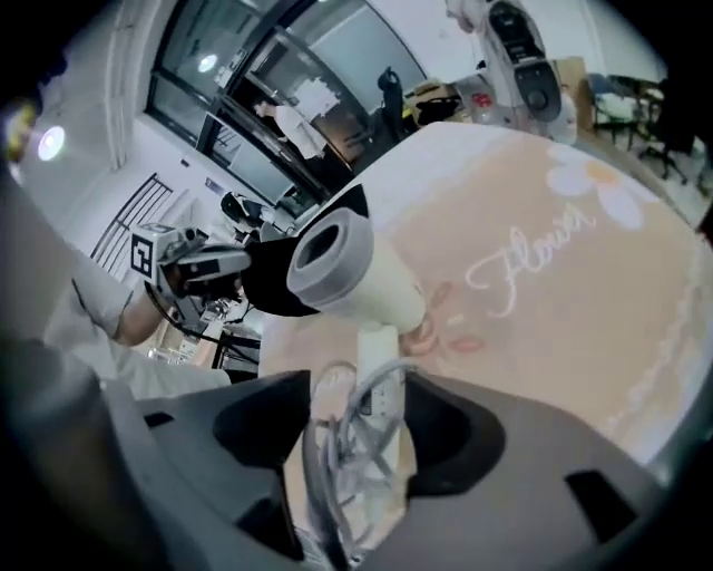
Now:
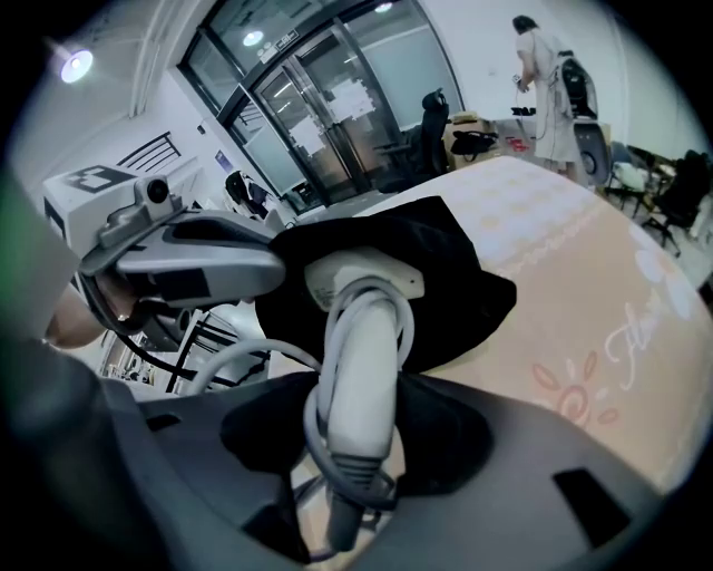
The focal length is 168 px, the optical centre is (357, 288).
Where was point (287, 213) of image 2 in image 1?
[285, 219]
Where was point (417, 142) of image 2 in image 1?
[380, 124]
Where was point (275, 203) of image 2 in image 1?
[271, 213]
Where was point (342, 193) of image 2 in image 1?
[329, 188]
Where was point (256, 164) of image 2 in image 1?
[245, 181]
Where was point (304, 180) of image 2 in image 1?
[293, 184]
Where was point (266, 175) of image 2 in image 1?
[257, 189]
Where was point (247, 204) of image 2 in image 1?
[246, 220]
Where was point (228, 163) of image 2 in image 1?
[219, 187]
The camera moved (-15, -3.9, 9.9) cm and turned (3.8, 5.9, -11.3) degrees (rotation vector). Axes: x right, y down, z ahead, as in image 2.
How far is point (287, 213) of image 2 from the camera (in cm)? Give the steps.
Match in image 1: (285, 219)
Lens distortion: too large to triangulate
Estimated depth ≈ 316.6 cm
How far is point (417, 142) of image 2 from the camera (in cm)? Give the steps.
Match in image 1: (380, 124)
Lens distortion: too large to triangulate
Estimated depth ≈ 101.5 cm
